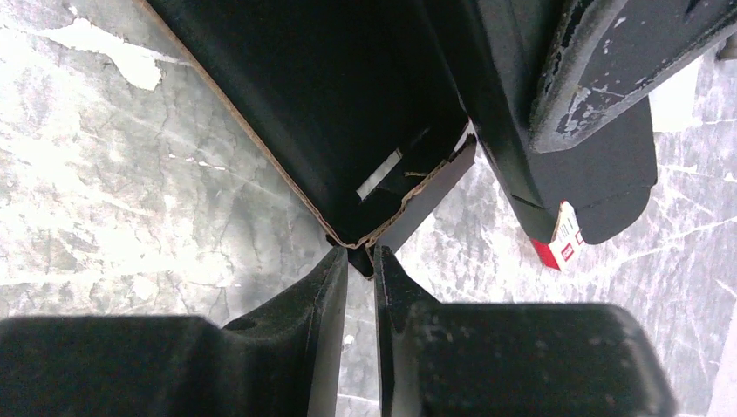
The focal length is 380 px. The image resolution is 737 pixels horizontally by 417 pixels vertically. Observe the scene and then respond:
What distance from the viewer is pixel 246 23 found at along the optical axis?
0.138m

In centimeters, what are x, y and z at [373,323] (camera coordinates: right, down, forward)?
(0.3, 5.9, 19.5)

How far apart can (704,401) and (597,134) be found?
51.2 cm

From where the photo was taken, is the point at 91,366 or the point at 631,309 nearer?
the point at 91,366

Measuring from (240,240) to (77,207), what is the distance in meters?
0.056

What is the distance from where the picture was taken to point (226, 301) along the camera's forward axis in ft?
0.520

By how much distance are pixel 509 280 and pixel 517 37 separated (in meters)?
0.185

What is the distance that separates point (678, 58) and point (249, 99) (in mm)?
129

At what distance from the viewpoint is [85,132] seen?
5.03 inches

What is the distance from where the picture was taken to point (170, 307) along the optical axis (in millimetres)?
149

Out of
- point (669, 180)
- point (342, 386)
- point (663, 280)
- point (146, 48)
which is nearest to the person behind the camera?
point (146, 48)

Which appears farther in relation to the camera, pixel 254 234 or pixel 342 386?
pixel 342 386

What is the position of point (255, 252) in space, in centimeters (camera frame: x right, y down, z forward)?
(-4.7, 1.9, 16.1)

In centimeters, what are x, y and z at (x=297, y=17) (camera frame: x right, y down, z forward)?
(-2.7, -7.4, 14.6)

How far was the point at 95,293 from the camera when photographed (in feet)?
0.449

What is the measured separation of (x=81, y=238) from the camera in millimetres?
132

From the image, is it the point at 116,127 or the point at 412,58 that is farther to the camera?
the point at 412,58

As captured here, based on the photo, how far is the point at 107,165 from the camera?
0.434ft

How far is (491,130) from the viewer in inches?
4.02

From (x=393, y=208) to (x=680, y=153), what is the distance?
0.290m

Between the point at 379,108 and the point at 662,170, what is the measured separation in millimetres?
266

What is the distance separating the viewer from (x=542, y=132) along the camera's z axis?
8.6cm

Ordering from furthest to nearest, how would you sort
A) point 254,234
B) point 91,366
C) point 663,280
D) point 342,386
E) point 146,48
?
point 663,280
point 342,386
point 254,234
point 146,48
point 91,366
